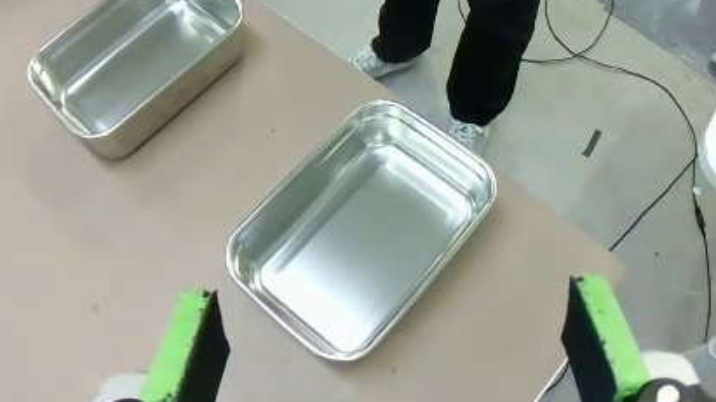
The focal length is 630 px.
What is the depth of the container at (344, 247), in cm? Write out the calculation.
Actual size ~ 18.7 cm
Edges: (278, 321), (442, 134)
Size in the image = sqrt((442 - 278)**2 + (321 - 134)**2) = 249 px
Distance = focal length * actual size / size in the image = 630 * 18.7 / 249 = 47.3 cm
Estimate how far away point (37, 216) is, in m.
0.49
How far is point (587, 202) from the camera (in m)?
1.46
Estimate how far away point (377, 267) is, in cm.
47.4
